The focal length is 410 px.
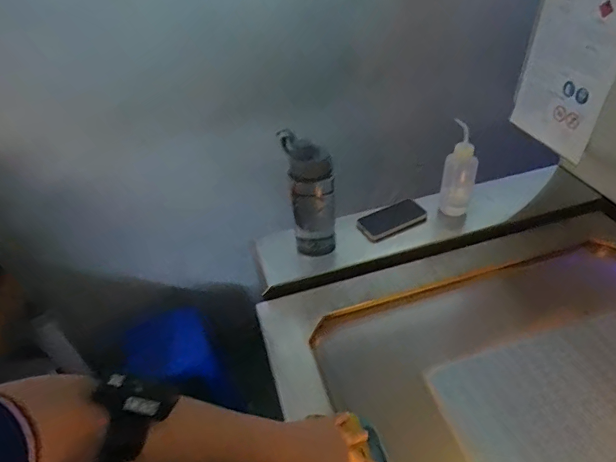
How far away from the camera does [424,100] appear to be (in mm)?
1407

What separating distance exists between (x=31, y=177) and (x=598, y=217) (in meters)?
1.499

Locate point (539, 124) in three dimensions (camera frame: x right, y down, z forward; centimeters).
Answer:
(48.8, -22.5, 82.8)

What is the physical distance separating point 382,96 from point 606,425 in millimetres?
1093

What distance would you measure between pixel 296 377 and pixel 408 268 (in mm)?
324

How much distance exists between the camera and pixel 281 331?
786mm

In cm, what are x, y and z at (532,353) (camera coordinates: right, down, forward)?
(39.5, 21.4, 69.1)

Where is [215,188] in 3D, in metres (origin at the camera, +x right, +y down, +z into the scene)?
(-0.342, -0.159, 1.561)

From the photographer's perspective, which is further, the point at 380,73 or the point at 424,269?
the point at 380,73

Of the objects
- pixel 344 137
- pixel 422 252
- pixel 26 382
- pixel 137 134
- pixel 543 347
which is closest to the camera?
pixel 26 382

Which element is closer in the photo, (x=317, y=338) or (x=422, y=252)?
(x=317, y=338)

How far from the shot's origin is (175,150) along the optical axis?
137.3cm

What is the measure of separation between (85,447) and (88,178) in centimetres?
110.5

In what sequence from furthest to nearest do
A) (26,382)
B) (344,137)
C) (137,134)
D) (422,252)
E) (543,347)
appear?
1. (344,137)
2. (137,134)
3. (422,252)
4. (543,347)
5. (26,382)

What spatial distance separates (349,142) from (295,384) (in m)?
0.909

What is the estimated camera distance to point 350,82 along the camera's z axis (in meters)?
1.315

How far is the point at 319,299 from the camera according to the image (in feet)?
2.674

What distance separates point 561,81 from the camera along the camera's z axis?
0.745m

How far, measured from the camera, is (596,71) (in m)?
0.682

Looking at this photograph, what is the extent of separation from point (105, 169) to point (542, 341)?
1.271 meters

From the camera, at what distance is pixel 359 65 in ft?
4.124

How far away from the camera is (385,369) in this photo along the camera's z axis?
0.803m

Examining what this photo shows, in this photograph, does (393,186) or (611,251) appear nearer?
(611,251)
